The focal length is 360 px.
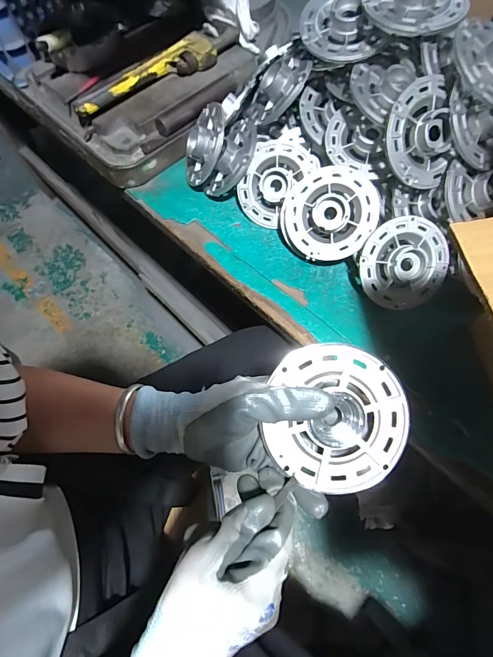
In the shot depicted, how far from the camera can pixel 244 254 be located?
0.50 meters

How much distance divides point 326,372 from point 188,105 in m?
0.48

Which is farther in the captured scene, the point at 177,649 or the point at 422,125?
the point at 422,125

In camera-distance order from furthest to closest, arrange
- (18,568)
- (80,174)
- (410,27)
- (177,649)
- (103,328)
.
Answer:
(80,174)
(103,328)
(410,27)
(18,568)
(177,649)

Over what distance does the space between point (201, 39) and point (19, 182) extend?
1291mm

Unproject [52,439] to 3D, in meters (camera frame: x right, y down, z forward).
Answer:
(-0.166, 0.095, 0.300)

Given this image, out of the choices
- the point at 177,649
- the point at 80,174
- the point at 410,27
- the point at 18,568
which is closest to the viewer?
the point at 177,649

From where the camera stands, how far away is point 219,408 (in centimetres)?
25.2

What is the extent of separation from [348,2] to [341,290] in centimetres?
33.7

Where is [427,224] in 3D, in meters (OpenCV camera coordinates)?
(0.217, -0.124, 0.440)

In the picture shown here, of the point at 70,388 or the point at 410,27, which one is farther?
the point at 410,27

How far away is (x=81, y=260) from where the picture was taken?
1.35 meters

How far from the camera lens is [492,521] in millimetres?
695

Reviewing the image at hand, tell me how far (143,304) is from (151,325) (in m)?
0.09

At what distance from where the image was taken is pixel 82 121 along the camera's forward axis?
55.2cm

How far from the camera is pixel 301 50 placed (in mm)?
492

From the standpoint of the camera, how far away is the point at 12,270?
1.34 meters

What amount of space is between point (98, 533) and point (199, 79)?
2.117 ft

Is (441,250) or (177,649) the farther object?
(441,250)

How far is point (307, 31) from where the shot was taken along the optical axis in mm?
442

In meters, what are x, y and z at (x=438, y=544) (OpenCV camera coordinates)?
(0.424, 0.478, 0.791)

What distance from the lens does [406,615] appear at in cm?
89.5

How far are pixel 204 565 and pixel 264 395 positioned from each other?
0.372ft
